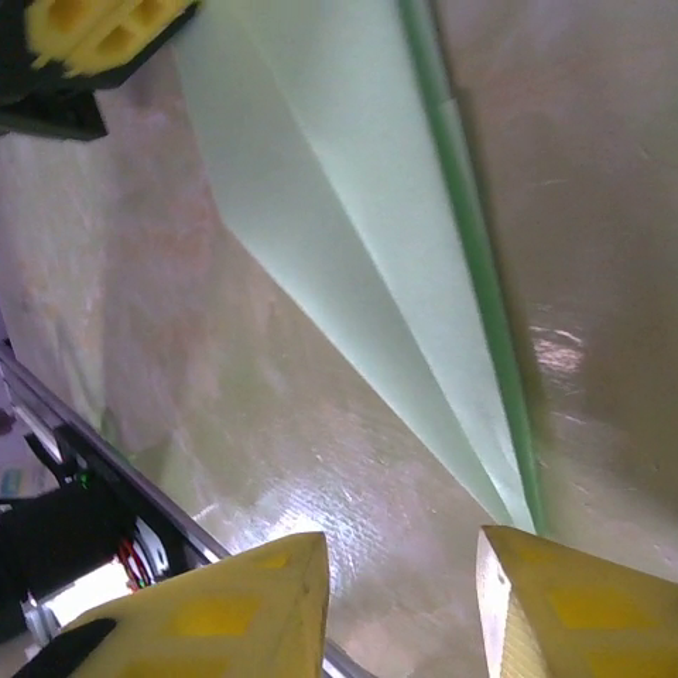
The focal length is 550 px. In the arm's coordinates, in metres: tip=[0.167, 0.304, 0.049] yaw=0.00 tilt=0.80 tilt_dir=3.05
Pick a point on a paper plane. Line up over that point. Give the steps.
Paper plane: pixel (348, 212)
Going straight down, the gripper lands at: (527, 463)
Error right in the image ≈ -0.052 m
Error up in the image ≈ 0.048 m
Image right, in the arm's axes = (cos(yaw), sin(yaw)) = (cos(0.00), sin(0.00)) = (1.000, 0.000)
Image up, in the arm's axes = (-sin(yaw), cos(yaw)) = (0.000, 1.000)
Move = error right × image right + error up × image up = -0.052 × (1.000, 0.000) + 0.048 × (0.000, 1.000) = (-0.052, 0.048) m
Goal = tip + move = (0.167, 0.304) + (-0.052, 0.048) = (0.115, 0.352) m
Length of the move = √((-0.052)² + 0.048²) = 0.071 m
Already lined up (within 0.02 m)? 0.071 ≥ 0.02, so no
